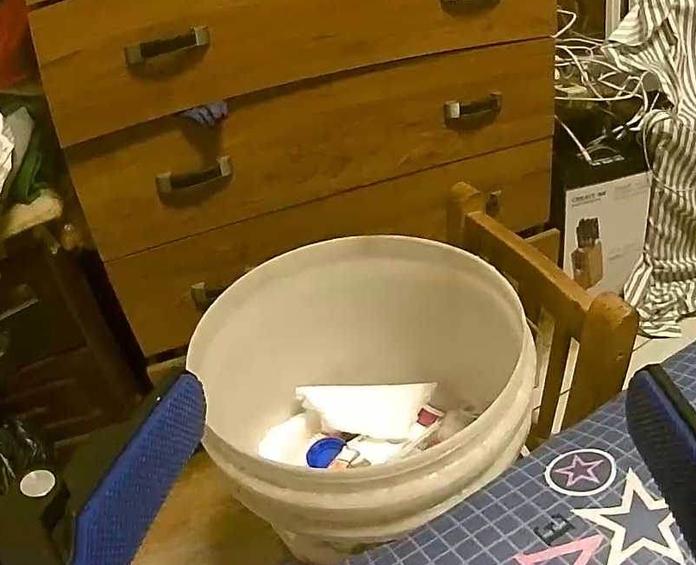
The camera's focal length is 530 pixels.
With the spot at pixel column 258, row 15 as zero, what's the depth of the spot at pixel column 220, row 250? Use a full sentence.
Measured from the camera, the spot at pixel column 220, row 250 sits behind the spot at pixel column 258, row 15 by 6.3 inches.
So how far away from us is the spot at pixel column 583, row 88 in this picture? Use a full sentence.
From the lens, the spot at pixel column 583, row 88 is about 32.7 inches away.
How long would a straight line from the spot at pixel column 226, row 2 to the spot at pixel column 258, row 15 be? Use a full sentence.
Taking depth into account, the spot at pixel column 226, row 2 and the spot at pixel column 258, row 15 are 1.7 inches apart.
